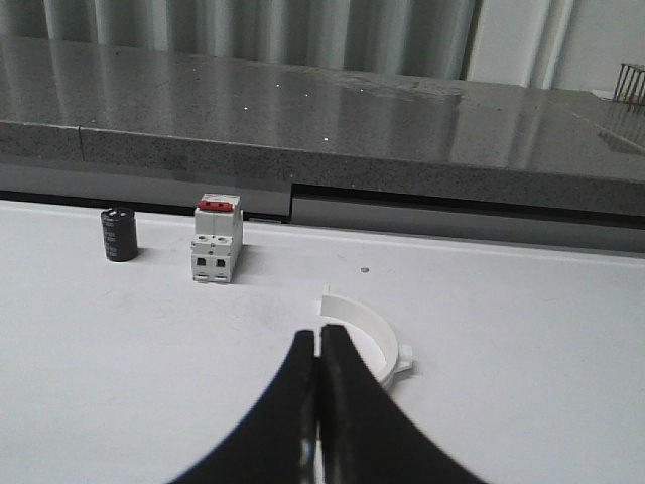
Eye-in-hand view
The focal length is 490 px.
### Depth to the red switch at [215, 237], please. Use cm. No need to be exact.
46

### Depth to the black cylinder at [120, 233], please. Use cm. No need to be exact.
47

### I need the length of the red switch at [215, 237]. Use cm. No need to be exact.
8

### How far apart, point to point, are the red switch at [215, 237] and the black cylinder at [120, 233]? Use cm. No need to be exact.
9

